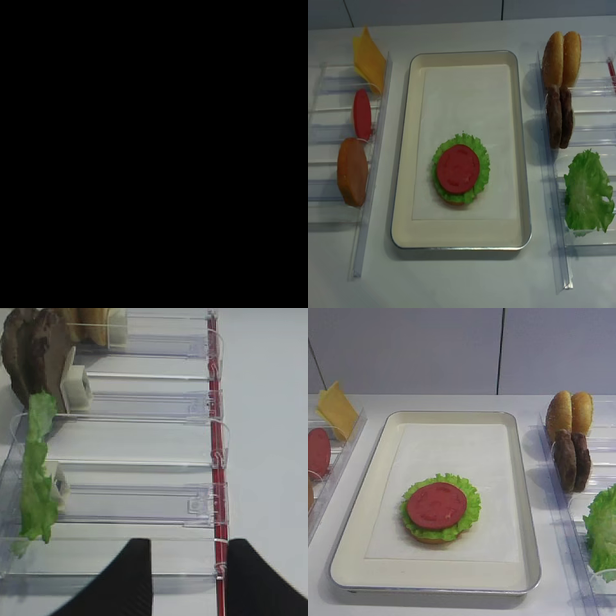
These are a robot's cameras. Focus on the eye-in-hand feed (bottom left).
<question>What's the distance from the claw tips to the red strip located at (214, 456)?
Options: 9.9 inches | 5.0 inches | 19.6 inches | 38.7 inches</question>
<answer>9.9 inches</answer>
